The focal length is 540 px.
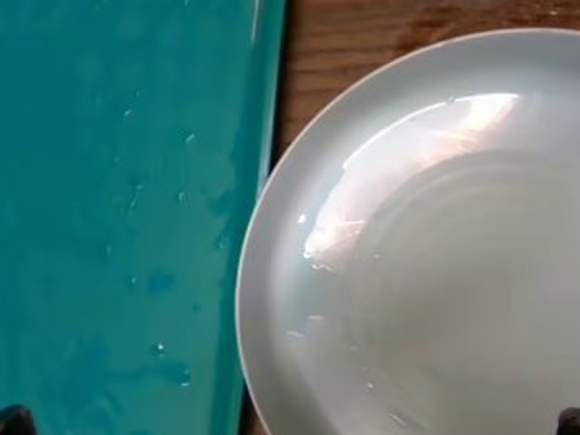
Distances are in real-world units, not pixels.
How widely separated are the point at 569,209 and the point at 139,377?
0.185 m

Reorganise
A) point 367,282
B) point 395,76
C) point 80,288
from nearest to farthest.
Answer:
point 395,76 → point 367,282 → point 80,288

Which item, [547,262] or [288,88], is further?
[288,88]

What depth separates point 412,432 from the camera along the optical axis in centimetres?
19.9

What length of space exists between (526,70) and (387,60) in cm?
5.3

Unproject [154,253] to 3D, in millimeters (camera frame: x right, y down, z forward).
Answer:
(-58, 16, 231)

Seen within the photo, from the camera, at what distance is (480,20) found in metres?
0.202

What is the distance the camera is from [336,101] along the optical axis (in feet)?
0.594

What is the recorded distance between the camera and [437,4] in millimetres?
206

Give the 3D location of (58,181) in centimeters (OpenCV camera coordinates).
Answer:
(-10.4, -1.6, 24.2)

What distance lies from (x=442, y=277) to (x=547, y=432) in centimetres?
6.7

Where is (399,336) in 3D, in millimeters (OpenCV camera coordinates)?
(41, 45, 200)

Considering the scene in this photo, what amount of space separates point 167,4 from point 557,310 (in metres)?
0.195

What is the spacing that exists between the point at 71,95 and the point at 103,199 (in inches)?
1.92

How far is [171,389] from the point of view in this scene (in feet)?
0.754

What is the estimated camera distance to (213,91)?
0.225 meters

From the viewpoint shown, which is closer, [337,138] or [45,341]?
[337,138]

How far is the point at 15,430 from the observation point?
86 mm

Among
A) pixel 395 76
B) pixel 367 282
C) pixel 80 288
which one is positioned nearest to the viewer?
pixel 395 76

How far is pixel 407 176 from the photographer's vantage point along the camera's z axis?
196 millimetres

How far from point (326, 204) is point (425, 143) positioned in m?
0.042

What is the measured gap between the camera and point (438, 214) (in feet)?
0.641

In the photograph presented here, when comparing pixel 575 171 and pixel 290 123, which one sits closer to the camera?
pixel 575 171
